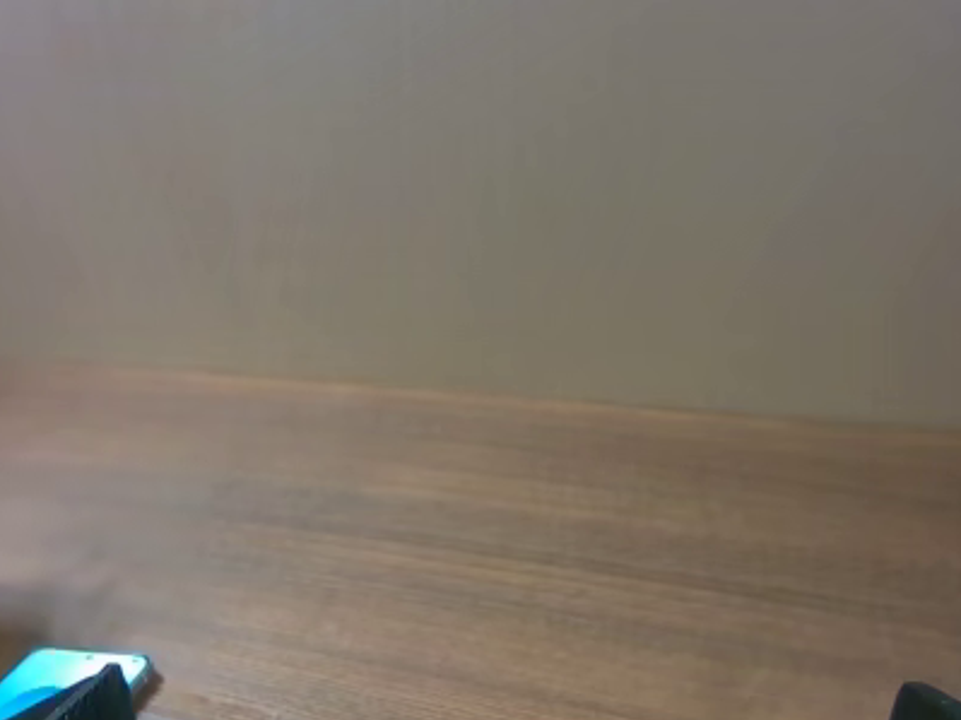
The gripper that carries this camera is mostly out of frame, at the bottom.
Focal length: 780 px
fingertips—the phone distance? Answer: 36.1cm.
